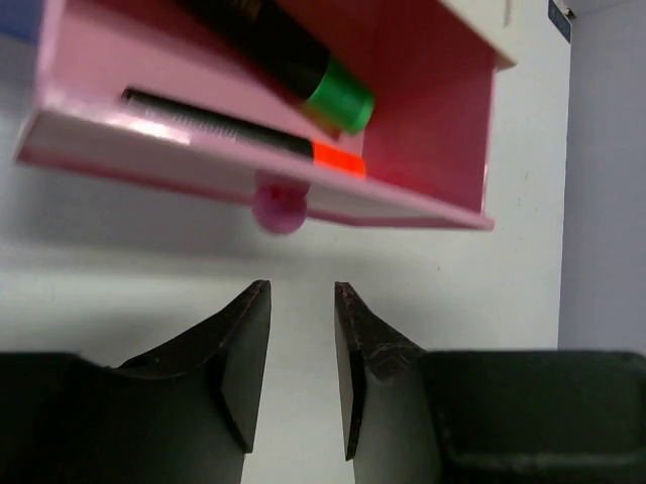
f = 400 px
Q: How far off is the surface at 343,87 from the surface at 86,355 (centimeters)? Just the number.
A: 18.6
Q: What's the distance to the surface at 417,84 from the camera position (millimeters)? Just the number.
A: 186
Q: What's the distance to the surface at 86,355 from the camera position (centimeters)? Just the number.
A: 20.4
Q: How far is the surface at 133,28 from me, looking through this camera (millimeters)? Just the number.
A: 137
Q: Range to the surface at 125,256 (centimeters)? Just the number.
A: 21.5
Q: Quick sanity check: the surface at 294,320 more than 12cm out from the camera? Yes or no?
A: Yes.
